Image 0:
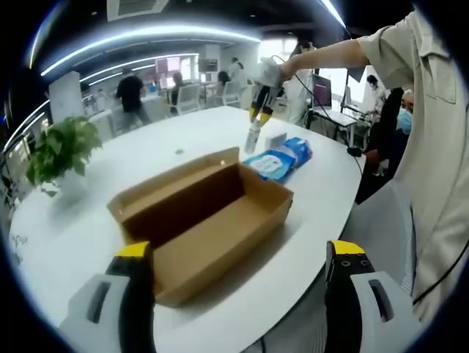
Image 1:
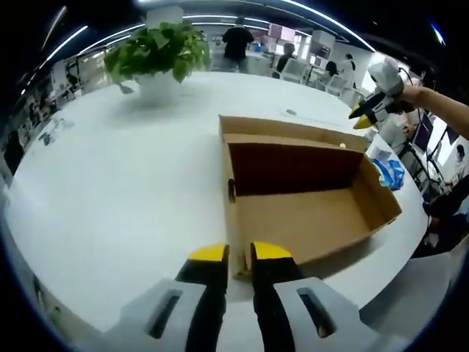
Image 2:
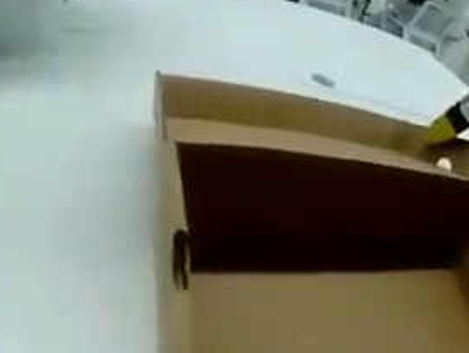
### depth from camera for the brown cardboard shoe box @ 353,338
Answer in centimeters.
20.6 cm.

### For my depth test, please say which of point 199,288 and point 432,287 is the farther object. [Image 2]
Point 432,287.

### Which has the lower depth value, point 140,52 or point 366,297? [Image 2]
Point 366,297.

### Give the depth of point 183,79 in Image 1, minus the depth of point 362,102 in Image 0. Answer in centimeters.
-241.7 cm.

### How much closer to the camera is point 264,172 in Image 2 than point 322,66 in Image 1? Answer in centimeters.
245.3 cm.

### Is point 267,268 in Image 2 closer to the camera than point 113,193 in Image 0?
Yes.

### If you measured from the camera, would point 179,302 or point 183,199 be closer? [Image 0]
Point 179,302.

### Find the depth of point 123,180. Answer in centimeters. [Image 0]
43.3 cm.

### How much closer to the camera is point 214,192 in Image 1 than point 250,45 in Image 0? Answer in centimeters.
401.2 cm.

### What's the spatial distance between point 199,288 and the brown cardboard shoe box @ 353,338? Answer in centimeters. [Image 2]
10.5 cm.

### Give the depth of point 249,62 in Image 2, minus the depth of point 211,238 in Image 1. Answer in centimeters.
33.7 cm.

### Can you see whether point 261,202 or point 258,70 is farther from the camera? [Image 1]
Point 258,70.

